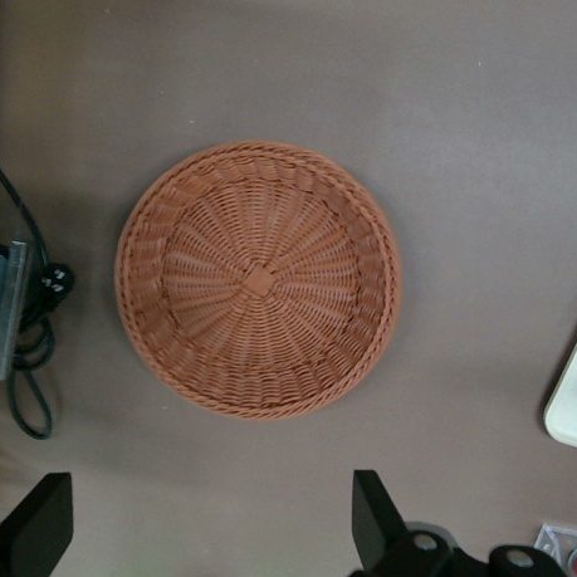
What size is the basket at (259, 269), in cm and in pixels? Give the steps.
Actual size: about 29.1 cm
Edge pixels: (158, 179), (359, 380)
Size in pixels = sqrt((359 - 158)^2 + (380 - 179)^2) = 284 px
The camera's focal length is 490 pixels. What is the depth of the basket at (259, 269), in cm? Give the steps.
Distance from the camera = focal length * actual size / size in pixels = 490 * 29.1 / 284 = 50.2 cm
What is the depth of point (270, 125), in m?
0.513
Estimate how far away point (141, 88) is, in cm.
51.1
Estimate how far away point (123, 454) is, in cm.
61.5
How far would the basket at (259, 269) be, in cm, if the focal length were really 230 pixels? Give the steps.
Distance from the camera = focal length * actual size / size in pixels = 230 * 29.1 / 284 = 23.6 cm
